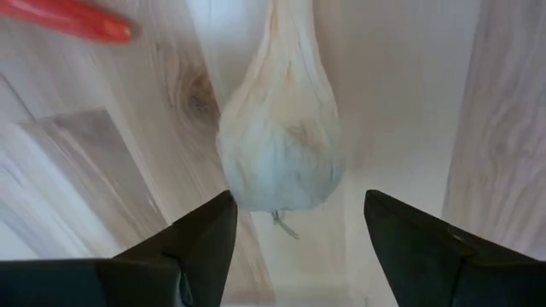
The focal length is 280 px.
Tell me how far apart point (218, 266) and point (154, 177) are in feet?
0.197

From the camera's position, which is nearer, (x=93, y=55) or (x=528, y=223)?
(x=93, y=55)

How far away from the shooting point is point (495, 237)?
132mm

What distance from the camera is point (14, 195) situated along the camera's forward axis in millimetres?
135

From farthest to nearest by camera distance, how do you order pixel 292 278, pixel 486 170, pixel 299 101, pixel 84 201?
pixel 292 278 > pixel 84 201 > pixel 486 170 > pixel 299 101

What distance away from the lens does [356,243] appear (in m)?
0.139

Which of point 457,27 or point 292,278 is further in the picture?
point 292,278

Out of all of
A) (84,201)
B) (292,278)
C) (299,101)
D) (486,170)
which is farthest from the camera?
(292,278)

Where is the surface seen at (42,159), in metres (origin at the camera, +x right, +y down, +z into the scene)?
(-0.104, 0.001, 0.122)

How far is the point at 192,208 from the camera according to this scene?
133 mm

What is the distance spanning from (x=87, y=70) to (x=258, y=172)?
74 millimetres

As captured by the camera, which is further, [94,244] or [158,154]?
[94,244]

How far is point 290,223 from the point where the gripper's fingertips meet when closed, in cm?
2.8

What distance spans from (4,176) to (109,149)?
0.192 feet

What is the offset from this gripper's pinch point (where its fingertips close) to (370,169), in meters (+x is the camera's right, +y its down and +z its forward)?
(0.030, -0.014, 0.006)

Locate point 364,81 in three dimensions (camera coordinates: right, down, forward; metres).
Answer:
(0.031, -0.026, 0.097)

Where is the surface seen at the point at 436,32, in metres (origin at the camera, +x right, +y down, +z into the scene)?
(0.051, -0.040, 0.088)

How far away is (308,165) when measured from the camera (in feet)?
0.283

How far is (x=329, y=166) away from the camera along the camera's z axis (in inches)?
3.48

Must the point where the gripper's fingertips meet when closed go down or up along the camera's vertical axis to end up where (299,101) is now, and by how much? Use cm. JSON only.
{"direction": "up", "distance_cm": 3.6}

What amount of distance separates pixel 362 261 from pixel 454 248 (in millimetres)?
91

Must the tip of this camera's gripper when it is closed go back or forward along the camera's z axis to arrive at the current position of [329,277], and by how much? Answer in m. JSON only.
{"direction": "forward", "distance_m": 0.045}

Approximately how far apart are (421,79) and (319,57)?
36 mm

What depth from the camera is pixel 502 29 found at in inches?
3.38

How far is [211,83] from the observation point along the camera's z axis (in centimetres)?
10.0

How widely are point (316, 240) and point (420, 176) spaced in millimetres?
58

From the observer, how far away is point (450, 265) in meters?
0.061
